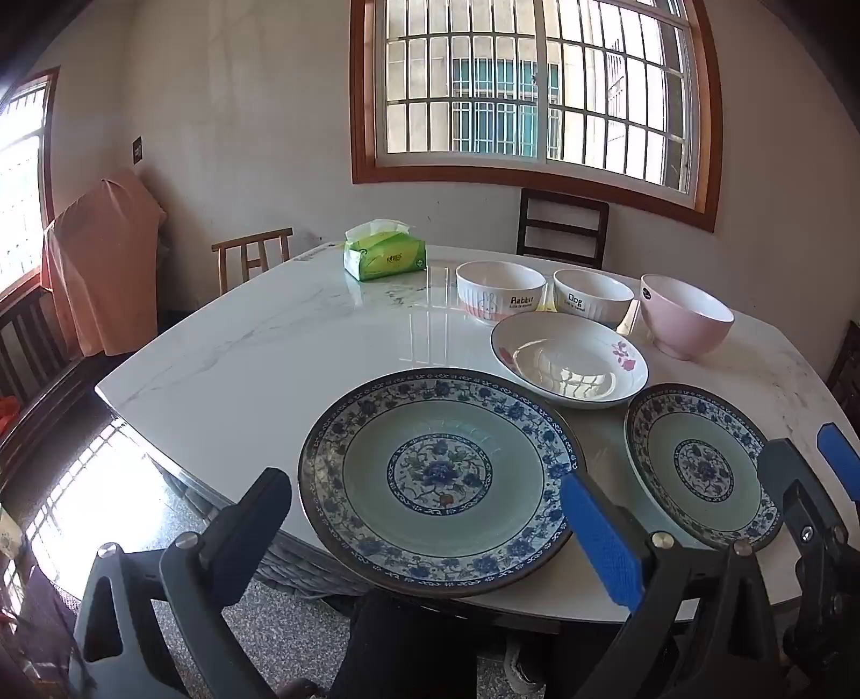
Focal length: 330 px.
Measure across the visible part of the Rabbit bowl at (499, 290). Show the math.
True size ≈ 10.7 cm
Opposite edges: (456, 293), (546, 291)
Size in pixels = √((546 - 456)² + (293 - 291)²) = 90 px
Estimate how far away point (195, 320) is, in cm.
45.3
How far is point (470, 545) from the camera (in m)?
0.171
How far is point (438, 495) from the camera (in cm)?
20.3
